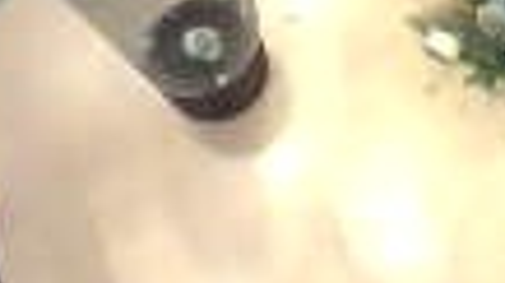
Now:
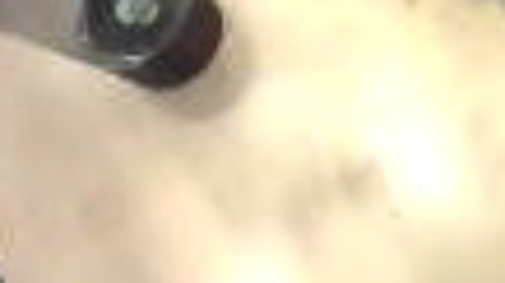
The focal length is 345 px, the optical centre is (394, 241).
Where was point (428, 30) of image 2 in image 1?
[441, 114]
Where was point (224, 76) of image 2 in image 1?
[258, 122]
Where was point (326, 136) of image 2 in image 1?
[340, 195]
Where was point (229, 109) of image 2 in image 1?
[256, 152]
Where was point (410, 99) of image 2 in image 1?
[417, 174]
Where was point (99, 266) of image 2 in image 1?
[97, 275]
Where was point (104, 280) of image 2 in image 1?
out of view
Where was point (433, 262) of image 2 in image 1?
out of view
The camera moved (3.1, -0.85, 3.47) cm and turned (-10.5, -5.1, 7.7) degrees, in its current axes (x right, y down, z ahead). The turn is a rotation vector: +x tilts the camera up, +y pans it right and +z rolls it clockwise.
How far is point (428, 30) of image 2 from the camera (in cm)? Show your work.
In image 1: (441, 114)
Lens distortion: too large to triangulate
Estimated depth ≈ 33.7 cm
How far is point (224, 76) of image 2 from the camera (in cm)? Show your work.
In image 1: (258, 122)
Lens distortion: too large to triangulate
Estimated depth ≈ 31.2 cm
